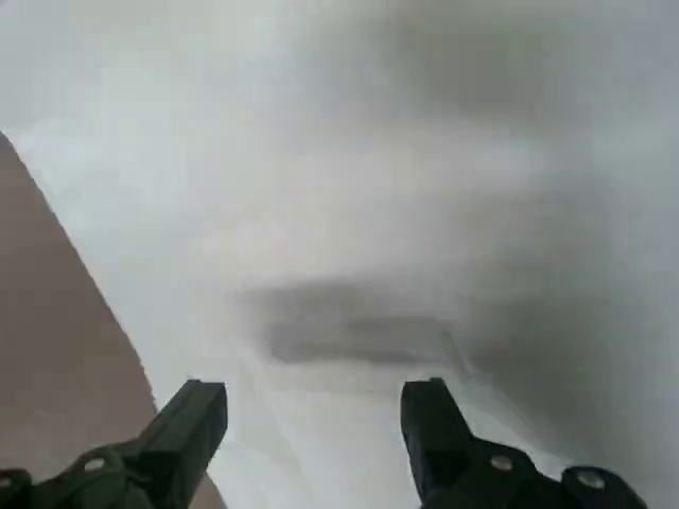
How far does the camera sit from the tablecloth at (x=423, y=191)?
Depth: 13.6 centimeters.
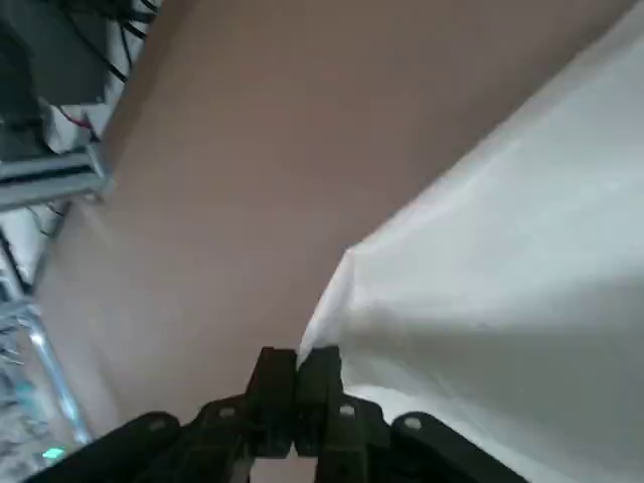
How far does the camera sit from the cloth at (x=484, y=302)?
Depth: 14.6 centimeters.
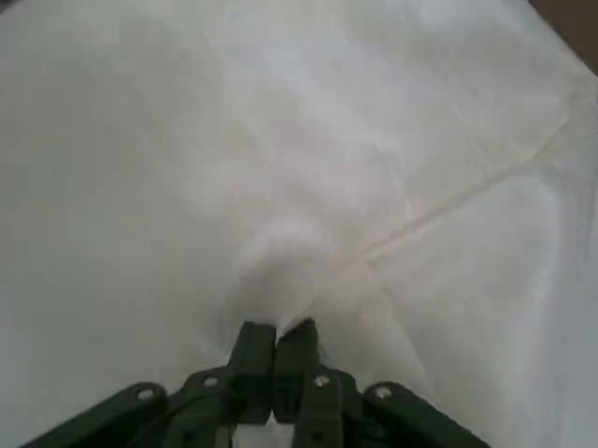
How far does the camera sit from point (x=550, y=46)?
Depth: 17.5 centimeters.
